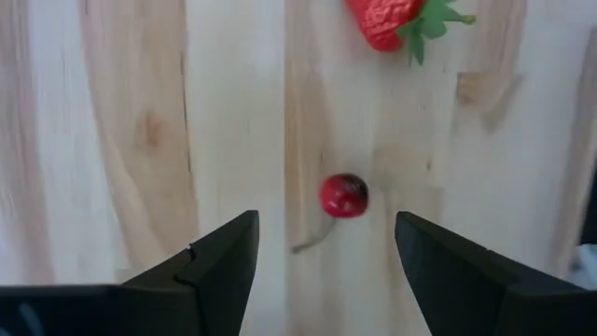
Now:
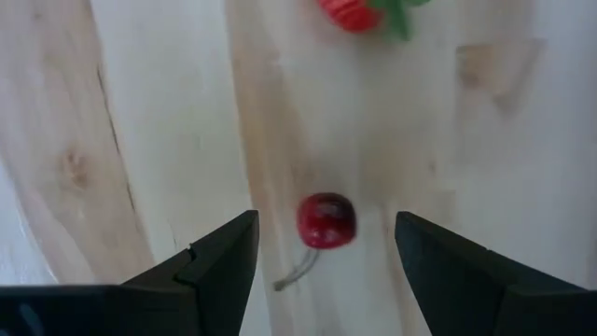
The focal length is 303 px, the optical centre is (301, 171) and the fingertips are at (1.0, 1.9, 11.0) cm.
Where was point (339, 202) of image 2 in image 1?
[355, 181]
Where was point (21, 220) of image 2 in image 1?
[101, 170]
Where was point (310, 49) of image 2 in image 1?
[346, 60]
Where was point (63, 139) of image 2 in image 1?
[144, 104]
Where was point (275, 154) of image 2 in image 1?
[308, 140]
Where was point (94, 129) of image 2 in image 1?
[170, 101]
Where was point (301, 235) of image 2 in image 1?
[322, 205]
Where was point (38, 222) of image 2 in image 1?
[114, 174]
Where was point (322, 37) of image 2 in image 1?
[356, 53]
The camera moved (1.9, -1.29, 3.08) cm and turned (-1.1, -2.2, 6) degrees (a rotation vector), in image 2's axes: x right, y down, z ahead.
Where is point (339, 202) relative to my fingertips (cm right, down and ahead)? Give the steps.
Match in image 1: (355, 181)
Lens distortion: small
Corrected for the turn = (355, 181) rotated by (1.1, 2.2, -6) degrees = (368, 169)
Shift in y = 169 - 202 = -33 px
Pixels from centre = 169 - 171 = -2 px
Depth = (focal length * move down - pixels from centre * move ahead) / shift = (303 * (-1.29) - (-2) * 3.08) / (-33) = (-390.87 - (-6.16)) / (-33) = -384.71 / (-33) = 11.7 cm
Right of the camera = (x - centre x) * depth / focal length = (339 - 301) * 11.7 / 303 = 1.5 cm
Down from the camera = (y - centre y) * depth / focal length = (202 - 171) * 11.7 / 303 = 1.2 cm
From the fingertips = (right, down, depth) - fingertips = (1.5, 1.2, 11.7) - (1.0, 1.9, 11.0) = (0.5, -0.7, 0.7) cm
Is that point where the fingertips would close? maybe
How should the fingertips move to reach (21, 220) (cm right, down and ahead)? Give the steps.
Match in image 1: (101, 170)
Lens distortion: small
Corrected for the turn = (101, 170) rotated by (1.1, 2.2, -6) degrees = (118, 184)
Shift in x = 118 - 21 = 97 px
Pixels from centre = 118 - 301 = -183 px
Depth = (focal length * move right - pixels from centre * move ahead) / shift = (303 * 1.9 - (-183) * 3.08) / 97 = (575.7 - (-563.64)) / 97 = 1139.34 / 97 = 11.7 cm
Right of the camera = (x - centre x) * depth / focal length = (21 - 301) * 11.7 / 303 = -10.8 cm
Down from the camera = (y - centre y) * depth / focal length = (220 - 171) * 11.7 / 303 = 1.9 cm
From the fingertips = (right, down, depth) - fingertips = (-10.8, 1.9, 11.7) - (1.0, 1.9, 11.0) = (-11.8, 0.0, 0.7) cm
Is that point where the fingertips would close? no
